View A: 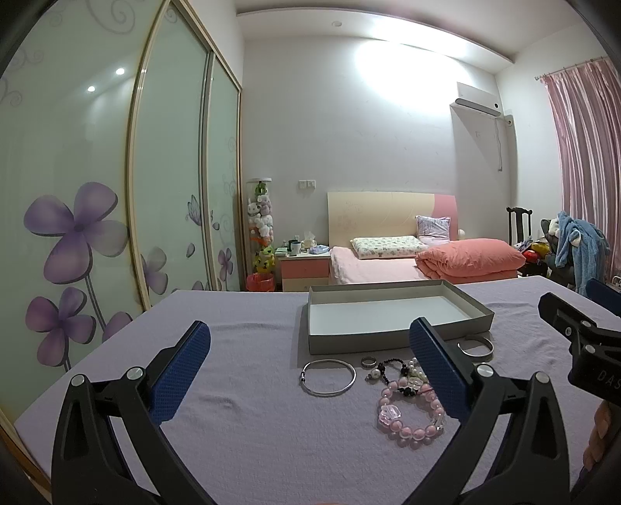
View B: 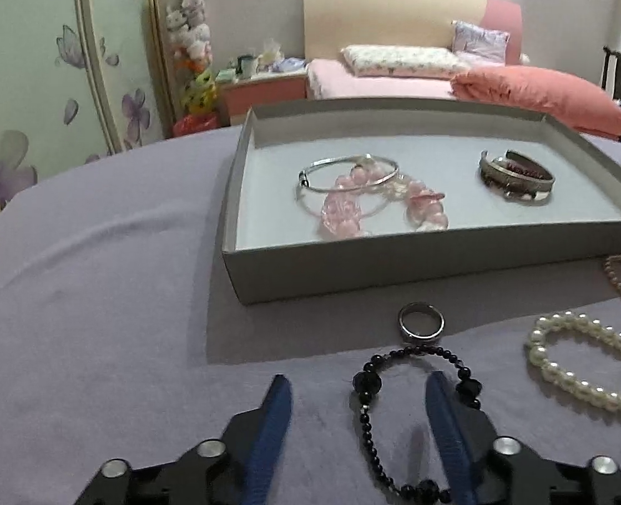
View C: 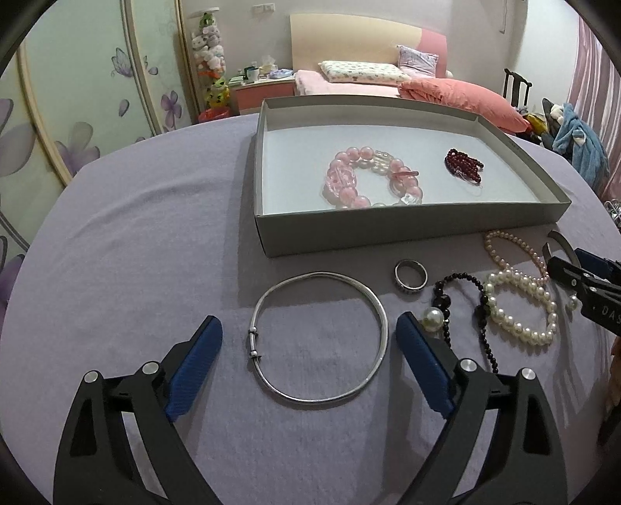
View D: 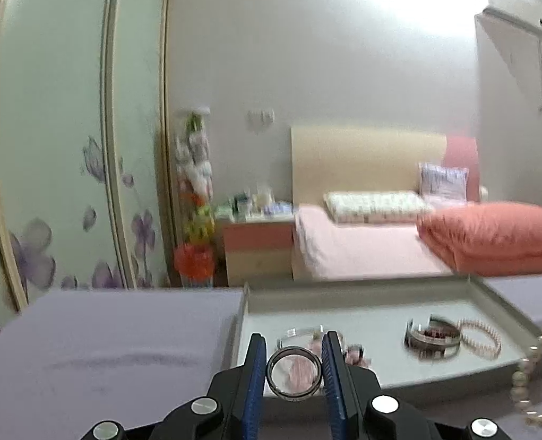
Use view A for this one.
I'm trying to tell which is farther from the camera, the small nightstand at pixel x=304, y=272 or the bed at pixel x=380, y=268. the small nightstand
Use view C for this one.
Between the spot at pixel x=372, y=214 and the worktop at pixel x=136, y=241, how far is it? about 0.6 feet
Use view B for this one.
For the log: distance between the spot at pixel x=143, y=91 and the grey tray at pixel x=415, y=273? about 6.4 feet
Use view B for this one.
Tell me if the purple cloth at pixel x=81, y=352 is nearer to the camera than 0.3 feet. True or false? false
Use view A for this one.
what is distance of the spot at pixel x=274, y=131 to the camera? about 7.4 feet
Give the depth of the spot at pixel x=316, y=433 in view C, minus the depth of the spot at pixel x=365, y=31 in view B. -5.5 feet
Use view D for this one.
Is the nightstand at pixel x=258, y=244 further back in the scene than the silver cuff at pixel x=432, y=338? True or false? true
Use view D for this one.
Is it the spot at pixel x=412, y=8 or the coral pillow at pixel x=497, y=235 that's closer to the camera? the coral pillow at pixel x=497, y=235
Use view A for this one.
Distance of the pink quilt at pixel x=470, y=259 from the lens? about 4.0 feet
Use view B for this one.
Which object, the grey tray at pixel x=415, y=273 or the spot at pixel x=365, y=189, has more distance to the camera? the spot at pixel x=365, y=189
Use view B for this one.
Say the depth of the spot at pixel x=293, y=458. about 0.4 feet
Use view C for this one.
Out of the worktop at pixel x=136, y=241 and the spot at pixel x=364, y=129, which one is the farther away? the spot at pixel x=364, y=129
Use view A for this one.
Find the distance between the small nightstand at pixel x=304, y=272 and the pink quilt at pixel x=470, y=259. about 4.6 feet
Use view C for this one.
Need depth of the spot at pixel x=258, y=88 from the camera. about 4.8 feet
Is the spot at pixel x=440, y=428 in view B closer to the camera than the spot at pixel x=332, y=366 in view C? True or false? true
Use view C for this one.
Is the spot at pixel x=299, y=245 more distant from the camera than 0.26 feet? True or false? true
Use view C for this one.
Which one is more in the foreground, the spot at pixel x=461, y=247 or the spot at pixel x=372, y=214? the spot at pixel x=372, y=214
